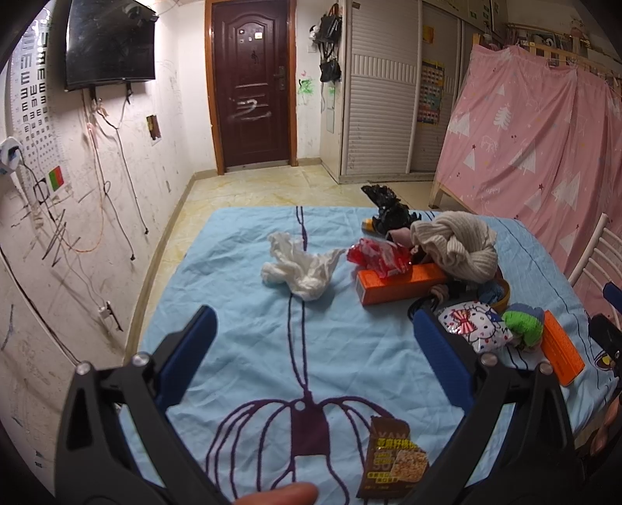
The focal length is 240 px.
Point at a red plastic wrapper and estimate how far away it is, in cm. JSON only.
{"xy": [377, 256], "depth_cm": 21.6}
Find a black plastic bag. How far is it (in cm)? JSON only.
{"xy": [389, 210], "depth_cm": 26.1}
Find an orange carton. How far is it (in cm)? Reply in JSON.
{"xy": [400, 284], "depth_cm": 20.7}
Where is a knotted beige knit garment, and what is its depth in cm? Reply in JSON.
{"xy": [455, 245], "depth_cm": 19.2}
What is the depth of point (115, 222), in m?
0.847
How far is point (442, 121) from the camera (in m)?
2.052
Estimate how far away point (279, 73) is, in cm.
195.9
